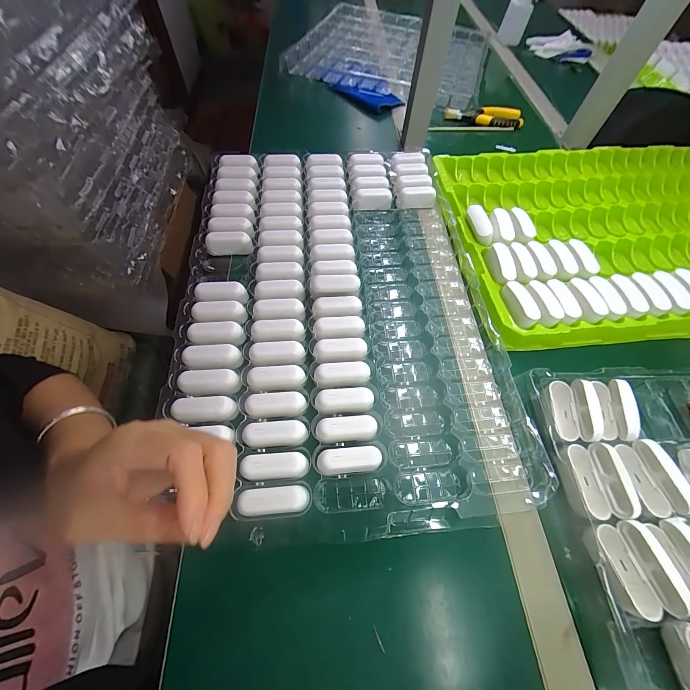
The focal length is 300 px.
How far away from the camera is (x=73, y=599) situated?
23.2 cm

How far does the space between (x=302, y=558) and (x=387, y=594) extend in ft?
0.269

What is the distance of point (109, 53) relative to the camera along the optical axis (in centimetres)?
64.7

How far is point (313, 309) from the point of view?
1.238 feet

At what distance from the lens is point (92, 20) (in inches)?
23.55

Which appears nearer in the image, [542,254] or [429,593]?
[429,593]

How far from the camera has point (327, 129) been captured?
2.519 feet

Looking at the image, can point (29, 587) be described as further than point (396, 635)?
No

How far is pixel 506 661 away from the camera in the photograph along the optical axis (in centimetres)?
25.0

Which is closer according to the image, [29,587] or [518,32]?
[29,587]

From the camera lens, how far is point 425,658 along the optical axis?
0.807 feet

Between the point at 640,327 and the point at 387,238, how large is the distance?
35.4 centimetres

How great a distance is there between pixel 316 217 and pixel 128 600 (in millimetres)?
495

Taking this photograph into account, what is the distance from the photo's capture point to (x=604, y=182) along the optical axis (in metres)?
0.536

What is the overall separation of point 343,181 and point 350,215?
78mm

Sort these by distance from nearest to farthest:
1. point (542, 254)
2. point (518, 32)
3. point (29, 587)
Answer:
1. point (29, 587)
2. point (542, 254)
3. point (518, 32)

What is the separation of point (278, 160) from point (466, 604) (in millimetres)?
634

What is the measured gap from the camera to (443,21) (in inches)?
16.32

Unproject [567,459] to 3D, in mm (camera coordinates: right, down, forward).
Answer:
(229, 117, 308)

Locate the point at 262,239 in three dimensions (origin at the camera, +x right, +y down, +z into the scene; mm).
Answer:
(-117, -150, 425)

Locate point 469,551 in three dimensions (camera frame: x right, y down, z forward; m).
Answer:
(0.117, 0.194, 0.282)

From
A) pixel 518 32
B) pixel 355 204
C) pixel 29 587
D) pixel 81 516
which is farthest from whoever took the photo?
pixel 518 32

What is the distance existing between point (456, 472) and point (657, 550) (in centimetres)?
16.5
